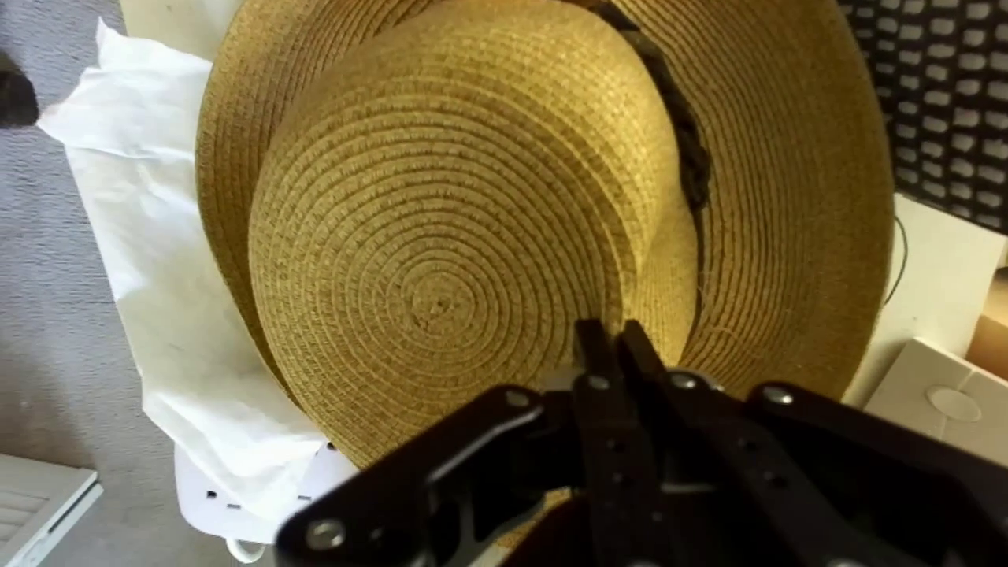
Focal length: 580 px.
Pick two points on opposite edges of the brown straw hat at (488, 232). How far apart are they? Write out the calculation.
Real span ~ 28.7 cm
Endpoints: (207, 232), (890, 232)
Span in pixels = 890 - 207 = 683 px
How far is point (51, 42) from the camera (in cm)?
90.2
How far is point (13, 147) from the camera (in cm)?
95.2
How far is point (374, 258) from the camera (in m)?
0.186
